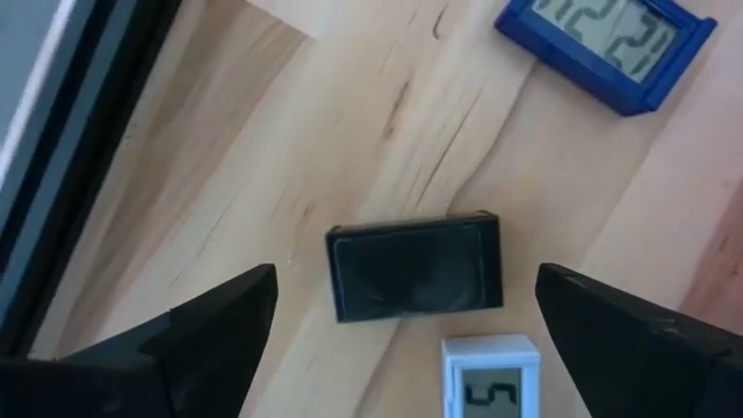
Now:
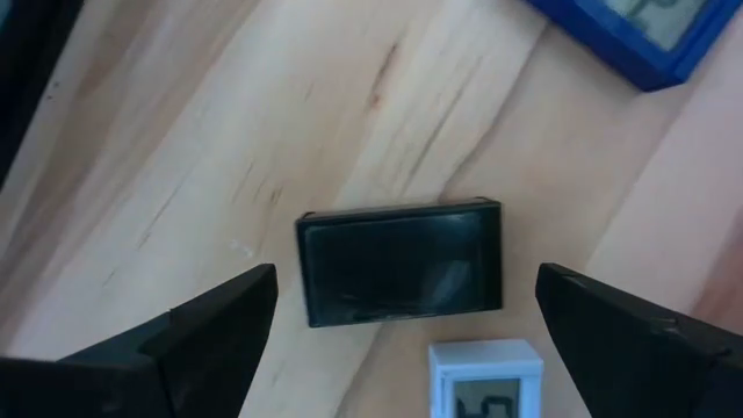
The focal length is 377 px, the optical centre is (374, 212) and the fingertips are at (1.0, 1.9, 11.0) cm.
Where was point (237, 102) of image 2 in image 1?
[276, 135]
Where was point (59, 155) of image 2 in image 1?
[135, 182]
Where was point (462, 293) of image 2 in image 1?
[467, 293]
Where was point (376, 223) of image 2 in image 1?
[393, 235]
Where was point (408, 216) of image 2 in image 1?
[419, 229]
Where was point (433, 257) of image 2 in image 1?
[440, 263]
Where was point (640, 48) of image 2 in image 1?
[615, 80]
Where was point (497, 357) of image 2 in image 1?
[500, 349]
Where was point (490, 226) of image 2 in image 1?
[490, 236]
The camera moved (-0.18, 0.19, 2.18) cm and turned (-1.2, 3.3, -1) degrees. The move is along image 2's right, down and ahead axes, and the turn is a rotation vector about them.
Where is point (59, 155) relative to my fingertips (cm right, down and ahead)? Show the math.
Match in image 1: (135, 182)
Lens distortion: small
Without the rotation = (135, 182) rotated by (1.2, -3.3, 1) degrees = (103, 168)
Disparity in x = 103 - 59 = 44 px
Pixels from centre = 103 - 374 = -271 px
Depth = (focal length · move right - pixels from centre · move ahead) / disparity = (377 · (-0.18) - (-271) · 2.18) / 44 = (-67.86 - (-590.78)) / 44 = 522.92 / 44 = 11.9 cm
Right of the camera ≈ -10.1 cm
Down from the camera ≈ -1.8 cm
From the fingertips = (right, down, depth) - fingertips = (-10.1, -1.8, 11.9) - (1.0, 1.9, 11.0) = (-11.1, -3.7, 0.9) cm
If I closed now, would that point be between the fingertips? no
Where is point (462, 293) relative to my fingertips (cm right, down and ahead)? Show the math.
Match in image 1: (467, 293)
Lens distortion: small
Without the rotation = (467, 293) rotated by (1.2, -3.3, 1) degrees = (443, 285)
Disparity in x = 443 - 462 = -19 px
Pixels from centre = 443 - 374 = 69 px
Depth = (focal length · move right - pixels from centre · move ahead) / disparity = (377 · (-0.18) - 69 · 2.18) / (-19) = (-67.86 - 150.42) / (-19) = -218.28 / (-19) = 11.5 cm
Right of the camera = (x - centre x) · depth / focal length = (462 - 374) · 11.5 / 377 = 2.7 cm
Down from the camera = (y - centre y) · depth / focal length = (293 - 212) · 11.5 / 377 = 2.5 cm
From the fingertips = (right, down, depth) - fingertips = (2.7, 2.5, 11.5) - (1.0, 1.9, 11.0) = (1.7, 0.6, 0.5) cm
If I closed now, would that point be between the fingertips? yes
